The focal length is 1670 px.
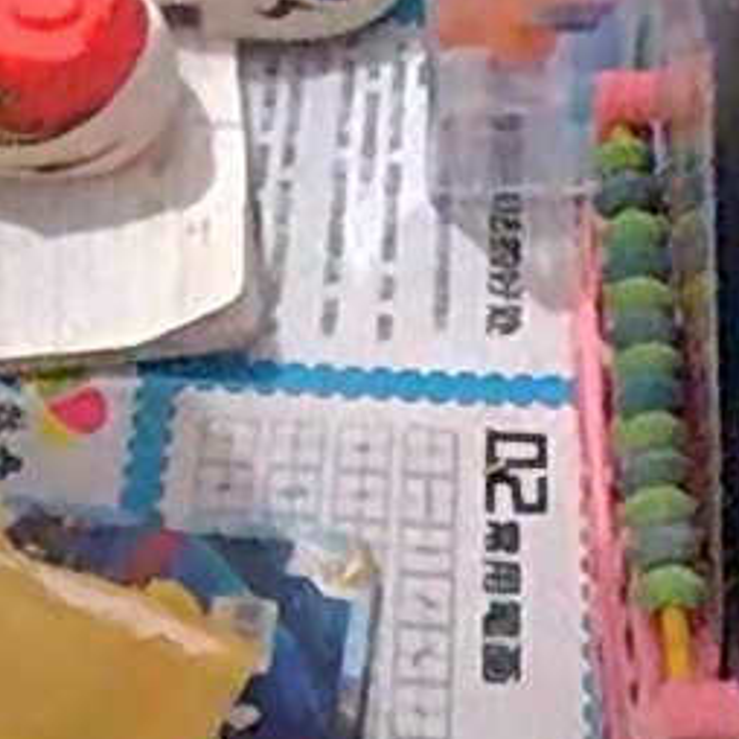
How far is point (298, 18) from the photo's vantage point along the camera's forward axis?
56.0cm

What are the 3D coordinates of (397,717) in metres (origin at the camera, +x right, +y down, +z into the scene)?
(0.007, 0.092, 0.444)

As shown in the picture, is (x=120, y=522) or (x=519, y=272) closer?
(x=120, y=522)

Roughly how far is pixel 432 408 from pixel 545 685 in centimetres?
9.2

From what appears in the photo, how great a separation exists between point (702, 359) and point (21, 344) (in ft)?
0.731

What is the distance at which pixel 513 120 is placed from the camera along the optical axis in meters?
0.546

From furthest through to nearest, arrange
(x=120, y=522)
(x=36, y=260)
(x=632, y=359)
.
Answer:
(x=36, y=260) → (x=120, y=522) → (x=632, y=359)

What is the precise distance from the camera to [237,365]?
1.654 ft

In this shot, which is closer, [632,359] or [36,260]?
[632,359]

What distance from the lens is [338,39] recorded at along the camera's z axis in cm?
57.0

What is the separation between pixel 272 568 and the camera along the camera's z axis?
0.463 m

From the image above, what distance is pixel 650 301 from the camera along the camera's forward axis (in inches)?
14.88

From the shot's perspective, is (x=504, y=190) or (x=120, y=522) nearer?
(x=120, y=522)

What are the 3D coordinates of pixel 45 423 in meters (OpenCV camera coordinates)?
(-0.093, 0.015, 0.489)

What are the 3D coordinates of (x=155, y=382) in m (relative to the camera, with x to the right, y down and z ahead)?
(-0.063, 0.004, 0.498)

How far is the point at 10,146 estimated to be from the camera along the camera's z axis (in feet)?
1.711

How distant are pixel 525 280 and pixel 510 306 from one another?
0.035ft

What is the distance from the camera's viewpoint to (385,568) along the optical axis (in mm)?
466

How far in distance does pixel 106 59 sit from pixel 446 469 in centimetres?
16.0

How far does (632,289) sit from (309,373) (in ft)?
0.481

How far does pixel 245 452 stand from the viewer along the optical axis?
48.6 cm

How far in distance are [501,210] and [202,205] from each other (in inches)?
3.73

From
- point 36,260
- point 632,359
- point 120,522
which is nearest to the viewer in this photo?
point 632,359
